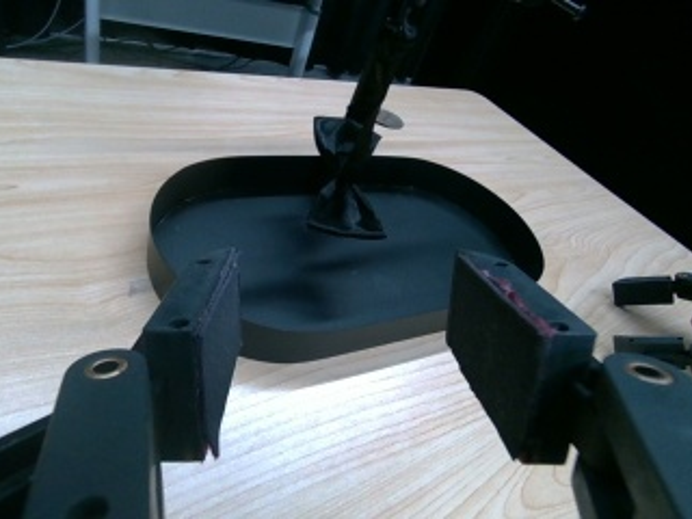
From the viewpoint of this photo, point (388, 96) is 593 mm away.
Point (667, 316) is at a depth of 432 mm.
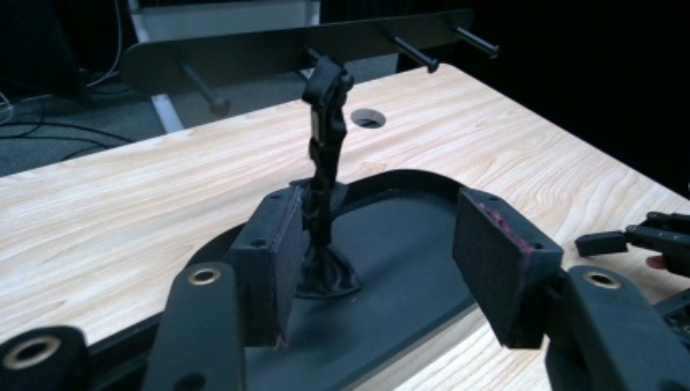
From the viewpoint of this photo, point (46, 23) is 1143 mm away.
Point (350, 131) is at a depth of 465 mm.
